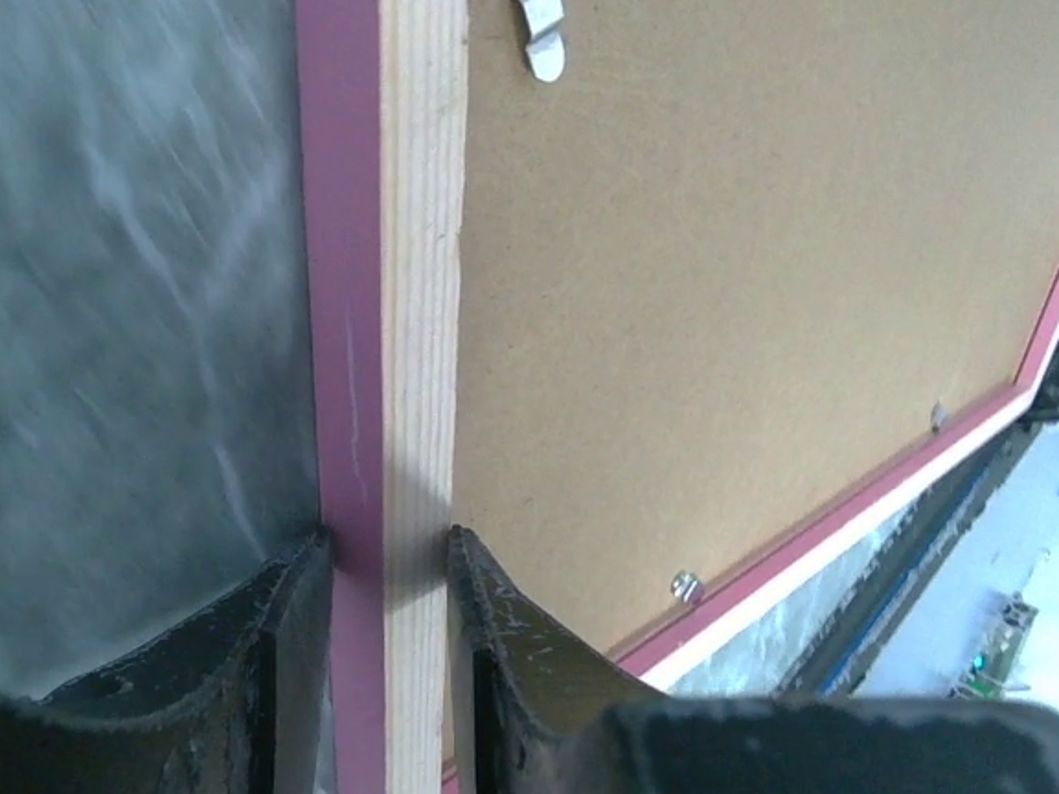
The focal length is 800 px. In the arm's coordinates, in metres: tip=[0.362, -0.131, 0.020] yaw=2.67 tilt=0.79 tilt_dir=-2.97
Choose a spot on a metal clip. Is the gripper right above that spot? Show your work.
Metal clip: at (552, 65)
Where the gripper would land: (390, 539)
Offset right in the picture ≈ 0.033 m
Offset up in the picture ≈ 0.081 m
Picture right, in the arm's axes = (cos(yaw), sin(yaw)) = (cos(2.67), sin(2.67)) = (-0.891, 0.454)
Picture up, in the arm's axes = (-sin(yaw), cos(yaw)) = (-0.454, -0.891)
Move = offset right × picture right + offset up × picture up = 0.033 × (-0.891, 0.454) + 0.081 × (-0.454, -0.891) = (-0.066, -0.057) m
New position = tip + move = (0.362, -0.131) + (-0.066, -0.057) = (0.296, -0.188) m
Distance to move = √((-0.066)² + (-0.057)²) = 0.087 m
Lined up (within 0.02 m)? 0.087 ≥ 0.02, so no
